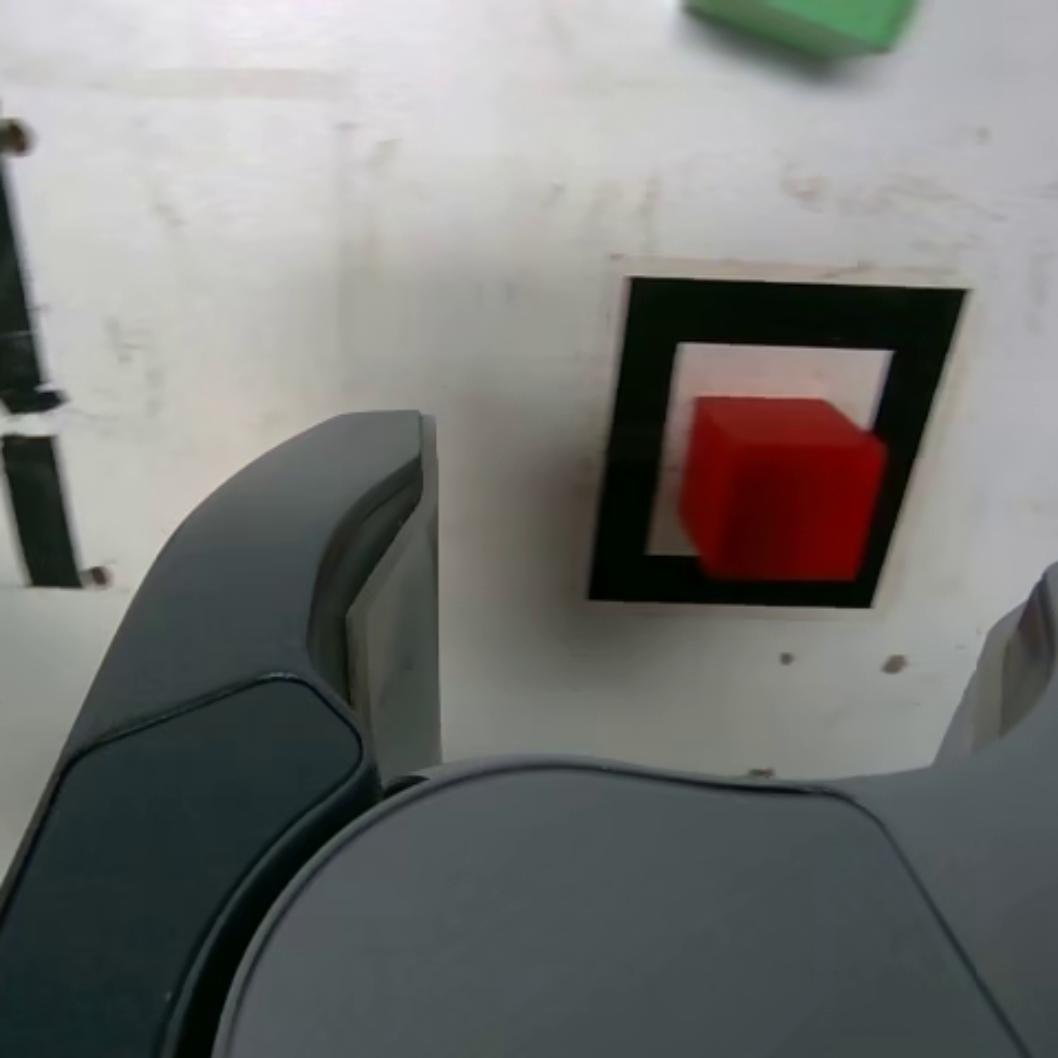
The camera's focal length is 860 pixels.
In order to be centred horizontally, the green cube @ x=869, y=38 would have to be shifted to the left.
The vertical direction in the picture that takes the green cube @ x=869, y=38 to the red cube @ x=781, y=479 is down.
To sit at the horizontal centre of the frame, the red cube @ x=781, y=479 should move left.
